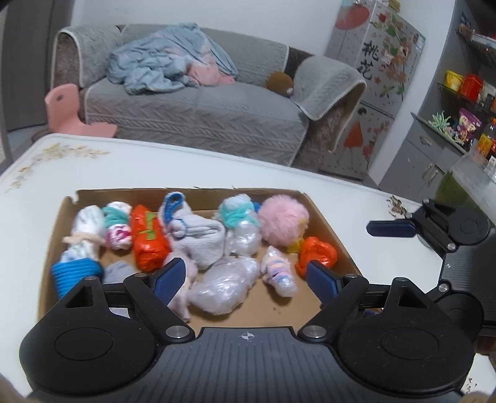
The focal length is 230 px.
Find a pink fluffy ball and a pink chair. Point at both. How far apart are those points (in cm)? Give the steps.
Pink fluffy ball: at (284, 219), depth ≈ 27.8 cm
Pink chair: at (67, 110), depth ≈ 75.2 cm
Gap across the image ≈ 99.7 cm
Depth gap = 75.2 - 27.8 = 47.4 cm
Straight-line distance = √(gap across the image² + depth gap²) = √(99.7² + 47.4²) = 110.4 cm
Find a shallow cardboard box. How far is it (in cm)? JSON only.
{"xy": [321, 227], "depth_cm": 29.7}
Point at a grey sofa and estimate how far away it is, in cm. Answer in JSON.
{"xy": [198, 108], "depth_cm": 100.1}
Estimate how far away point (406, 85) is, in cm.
114.5
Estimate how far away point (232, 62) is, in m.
1.33
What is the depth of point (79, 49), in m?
0.68
